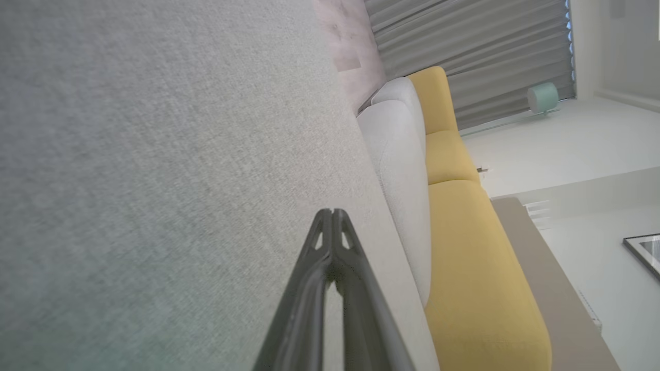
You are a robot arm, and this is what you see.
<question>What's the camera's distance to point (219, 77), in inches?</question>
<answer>6.3 inches</answer>
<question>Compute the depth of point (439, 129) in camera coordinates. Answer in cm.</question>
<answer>262.1 centimeters</answer>
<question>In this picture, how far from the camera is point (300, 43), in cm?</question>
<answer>28.4 centimeters</answer>
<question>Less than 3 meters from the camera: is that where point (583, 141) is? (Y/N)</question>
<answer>Y</answer>
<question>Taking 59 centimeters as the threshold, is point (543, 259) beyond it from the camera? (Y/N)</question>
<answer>Y</answer>
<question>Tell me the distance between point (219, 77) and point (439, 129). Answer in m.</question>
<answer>2.815 meters</answer>
